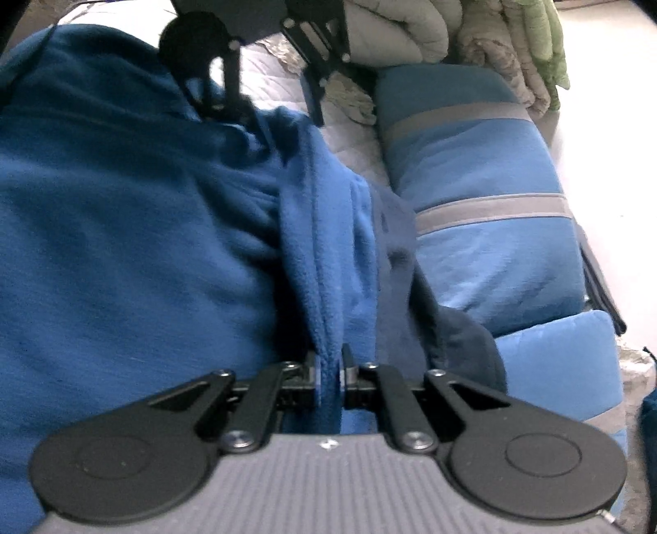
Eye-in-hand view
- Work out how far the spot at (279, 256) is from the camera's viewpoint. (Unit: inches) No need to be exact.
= 8
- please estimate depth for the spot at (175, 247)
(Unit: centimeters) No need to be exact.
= 14
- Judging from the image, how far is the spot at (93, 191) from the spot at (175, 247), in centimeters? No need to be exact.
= 5
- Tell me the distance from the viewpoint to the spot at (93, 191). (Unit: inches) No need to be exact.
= 4
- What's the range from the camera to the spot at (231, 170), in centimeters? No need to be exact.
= 19
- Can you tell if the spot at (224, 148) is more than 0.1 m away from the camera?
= Yes
